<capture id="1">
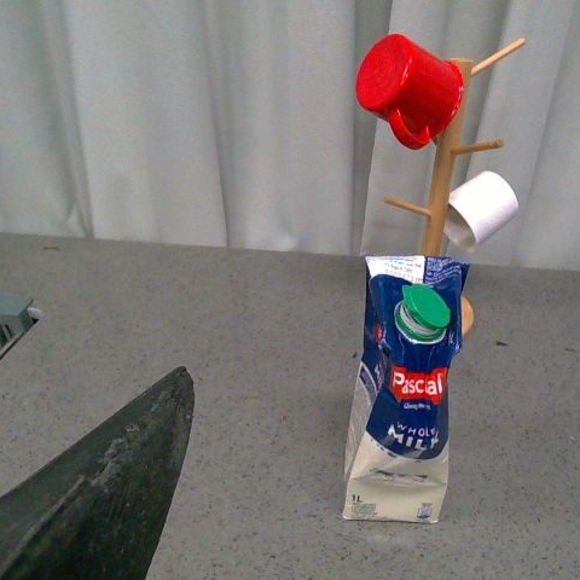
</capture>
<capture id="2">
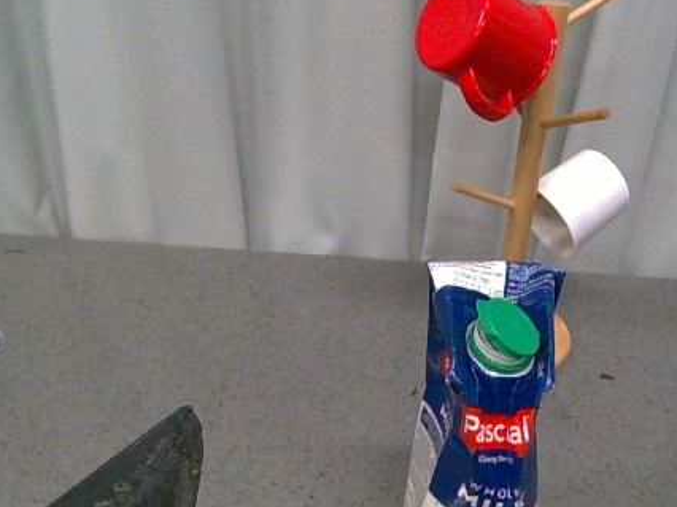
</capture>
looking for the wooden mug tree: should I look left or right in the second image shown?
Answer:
right
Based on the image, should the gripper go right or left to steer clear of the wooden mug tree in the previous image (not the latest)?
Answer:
left
